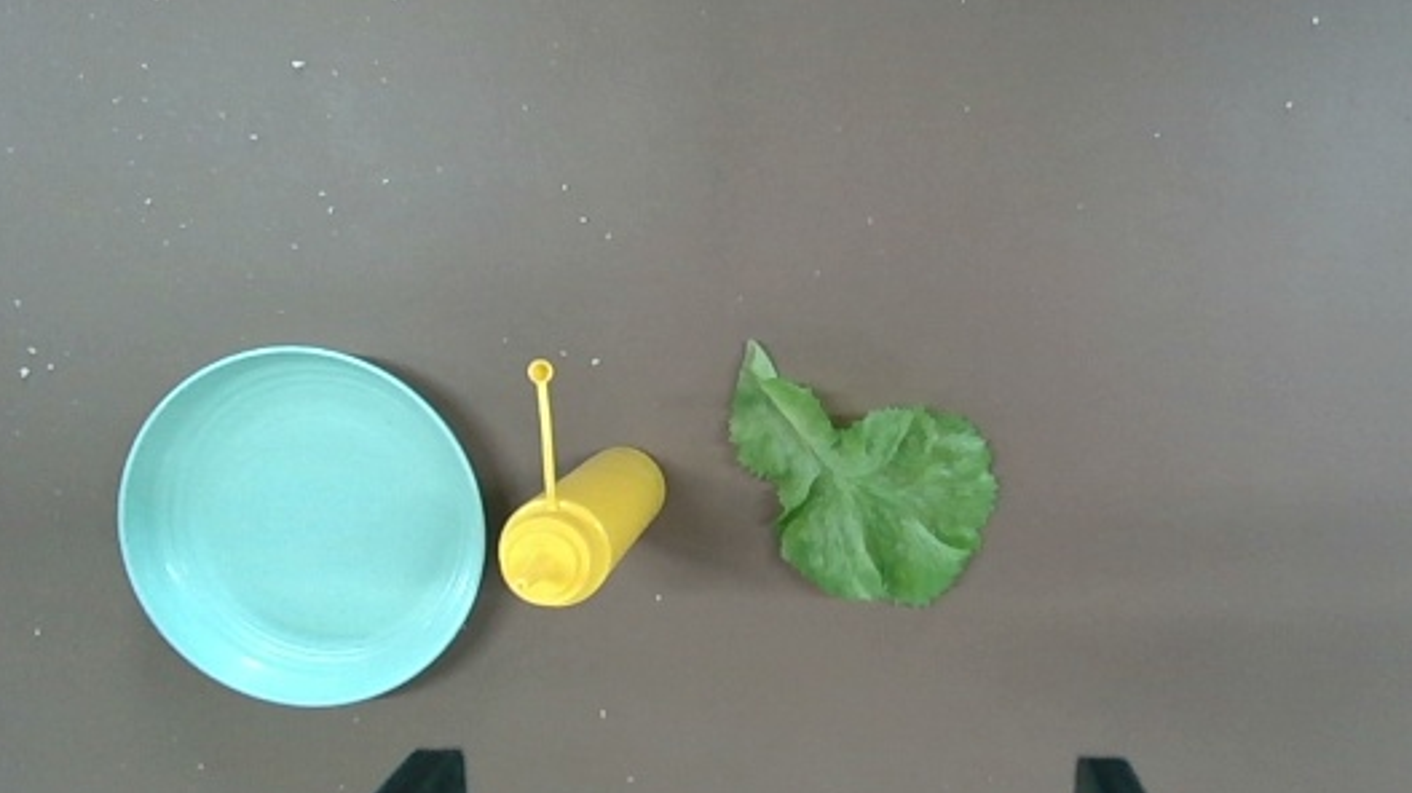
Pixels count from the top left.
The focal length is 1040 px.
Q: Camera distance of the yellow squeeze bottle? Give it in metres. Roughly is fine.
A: 0.43
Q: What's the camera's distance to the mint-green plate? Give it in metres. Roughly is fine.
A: 0.57
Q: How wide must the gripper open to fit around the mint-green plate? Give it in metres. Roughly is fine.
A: 0.20
